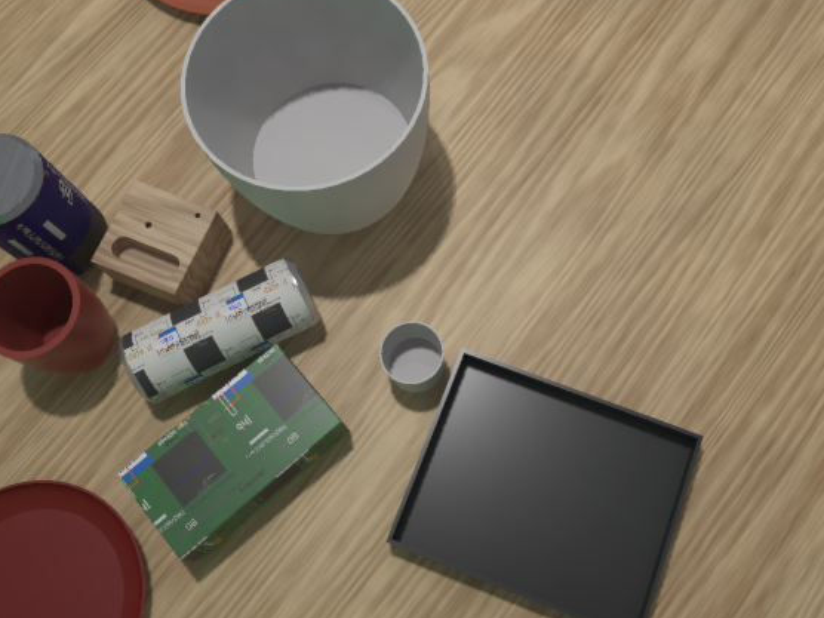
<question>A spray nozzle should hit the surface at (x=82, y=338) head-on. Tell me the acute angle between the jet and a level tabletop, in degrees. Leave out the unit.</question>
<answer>1</answer>
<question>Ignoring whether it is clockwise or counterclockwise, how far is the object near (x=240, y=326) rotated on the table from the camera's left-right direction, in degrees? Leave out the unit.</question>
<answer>26</answer>
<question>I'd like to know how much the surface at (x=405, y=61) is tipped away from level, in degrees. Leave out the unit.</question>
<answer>83</answer>
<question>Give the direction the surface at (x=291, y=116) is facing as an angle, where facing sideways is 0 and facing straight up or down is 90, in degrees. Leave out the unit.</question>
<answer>90</answer>
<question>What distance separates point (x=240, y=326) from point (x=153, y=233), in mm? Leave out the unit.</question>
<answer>100</answer>
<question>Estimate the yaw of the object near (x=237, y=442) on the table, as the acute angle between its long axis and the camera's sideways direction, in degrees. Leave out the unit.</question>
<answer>40</answer>
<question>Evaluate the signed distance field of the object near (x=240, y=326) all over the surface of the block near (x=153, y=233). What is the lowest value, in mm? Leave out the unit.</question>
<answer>6</answer>
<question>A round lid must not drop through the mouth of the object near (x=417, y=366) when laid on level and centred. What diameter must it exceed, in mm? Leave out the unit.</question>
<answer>42</answer>
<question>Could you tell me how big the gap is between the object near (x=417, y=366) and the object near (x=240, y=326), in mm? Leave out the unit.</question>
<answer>52</answer>
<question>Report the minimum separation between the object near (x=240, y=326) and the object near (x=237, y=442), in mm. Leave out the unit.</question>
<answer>6</answer>
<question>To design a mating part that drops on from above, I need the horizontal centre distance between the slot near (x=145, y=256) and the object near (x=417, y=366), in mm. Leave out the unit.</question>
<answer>204</answer>
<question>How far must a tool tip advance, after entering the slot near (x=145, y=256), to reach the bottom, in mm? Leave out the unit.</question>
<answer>16</answer>
